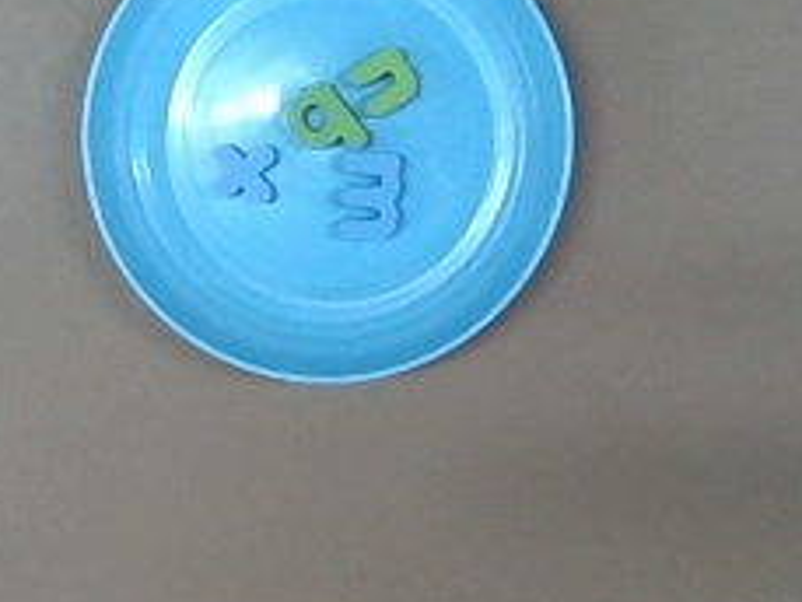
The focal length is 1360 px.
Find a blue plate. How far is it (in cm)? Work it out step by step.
Position in the image: (330, 120)
Endpoints: (85, 134), (572, 134)
Apparent size = 572 - 85 = 487 px
Physical size ~ 19.8 cm
Distance from the camera = focal length * physical size / apparent size = 1360 * 19.8 / 487 = 55.3 cm
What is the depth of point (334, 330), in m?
0.569
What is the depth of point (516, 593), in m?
0.588
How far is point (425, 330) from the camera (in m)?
0.563
